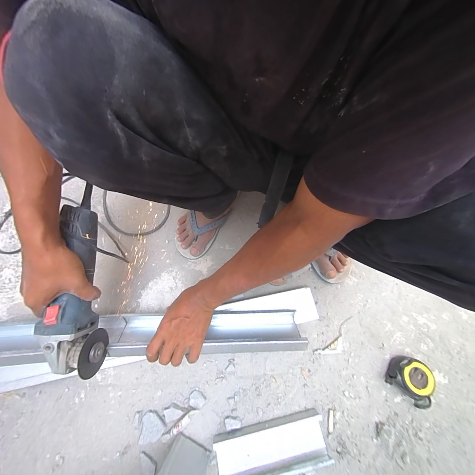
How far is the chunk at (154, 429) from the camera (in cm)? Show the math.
Edges: (150, 410), (150, 443)
Real span ≈ 6.8 cm
Span in pixels = 443 − 410 = 33 px
Focal length ≈ 200 px
Depth = focal length × real span ÷ span in pixels = 200 × 6.8 ÷ 33 = 41.2 cm
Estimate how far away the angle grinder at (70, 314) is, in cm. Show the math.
Edges: (66, 205), (82, 380)
Real span ≈ 30.2 cm
Span in pixels = √((82 − 66)² + (380 − 205)²) = 176 px
Depth = focal length × real span ÷ span in pixels = 200 × 30.2 ÷ 176 = 34.3 cm
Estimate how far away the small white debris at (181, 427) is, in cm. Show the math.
Edges: (164, 440), (197, 409)
Real span ≈ 8.9 cm
Span in pixels = √((197 − 164)² + (440 − 409)²) = 45 px
Depth = focal length × real span ÷ span in pixels = 200 × 8.9 ÷ 45 = 39.6 cm
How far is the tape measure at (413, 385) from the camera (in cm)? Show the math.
Edges: (389, 359), (432, 395)
Real span ≈ 11.7 cm
Span in pixels = √((432 − 389)² + (395 − 359)²) = 56 px
Depth = focal length × real span ÷ span in pixels = 200 × 11.7 ÷ 56 = 41.8 cm
